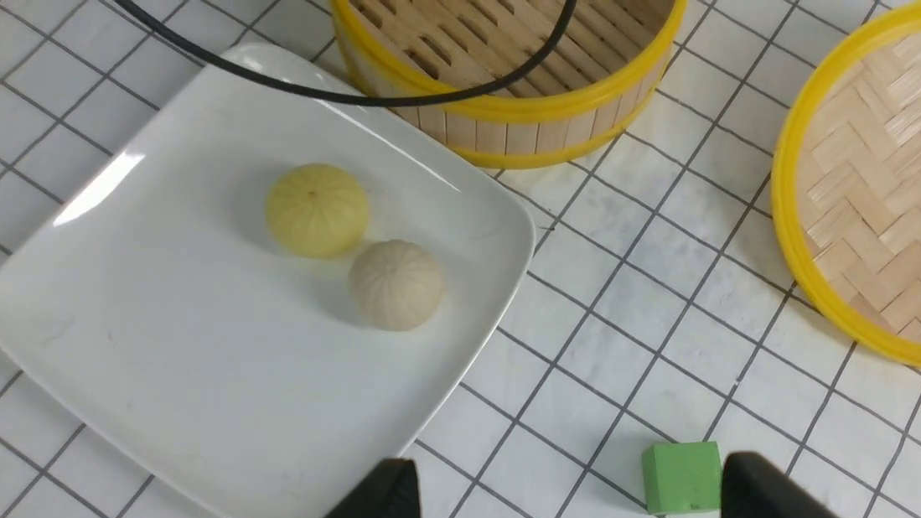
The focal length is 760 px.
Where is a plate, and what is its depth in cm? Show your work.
Position in the image: (188, 334)
Edges: (128, 454), (393, 115)
Span in pixels = sqrt((393 - 128)^2 + (454 - 115)^2) = 430 px
Real span: about 24.3 cm
Distance from the camera = focal length * real span / span in pixels = 760 * 24.3 / 430 = 42.9 cm
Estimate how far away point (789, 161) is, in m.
0.45
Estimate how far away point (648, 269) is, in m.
0.47
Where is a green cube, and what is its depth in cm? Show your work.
Position in the image: (680, 466)
Edges: (680, 443), (685, 512)
Span in pixels = sqrt((685 - 680)^2 + (512 - 443)^2) = 69 px
Real span: about 3.4 cm
Distance from the camera = focal length * real span / span in pixels = 760 * 3.4 / 69 = 37.4 cm
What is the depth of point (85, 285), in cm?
43.4
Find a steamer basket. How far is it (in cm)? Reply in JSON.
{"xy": [423, 47], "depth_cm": 47.7}
